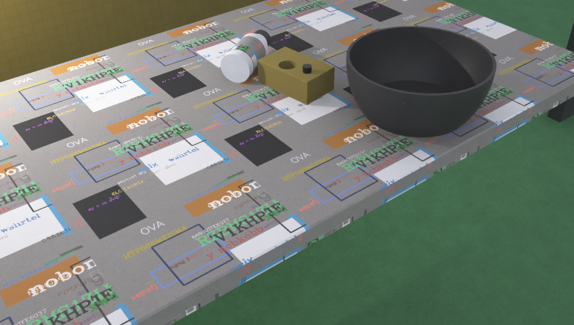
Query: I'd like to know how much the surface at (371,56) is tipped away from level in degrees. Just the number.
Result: 76
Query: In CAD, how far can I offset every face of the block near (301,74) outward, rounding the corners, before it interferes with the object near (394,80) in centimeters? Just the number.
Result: 3
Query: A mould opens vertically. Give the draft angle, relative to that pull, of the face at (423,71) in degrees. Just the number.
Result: 28
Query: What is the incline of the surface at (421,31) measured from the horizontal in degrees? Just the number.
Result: 87
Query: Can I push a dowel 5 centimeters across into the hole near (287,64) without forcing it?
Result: No
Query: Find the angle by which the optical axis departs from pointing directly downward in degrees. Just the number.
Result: 53
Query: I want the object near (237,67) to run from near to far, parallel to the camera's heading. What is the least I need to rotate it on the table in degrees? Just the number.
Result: 21
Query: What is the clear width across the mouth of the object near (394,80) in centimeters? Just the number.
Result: 19
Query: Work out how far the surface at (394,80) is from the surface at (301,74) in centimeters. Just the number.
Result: 15
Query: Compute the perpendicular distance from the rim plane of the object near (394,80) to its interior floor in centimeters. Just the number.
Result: 7
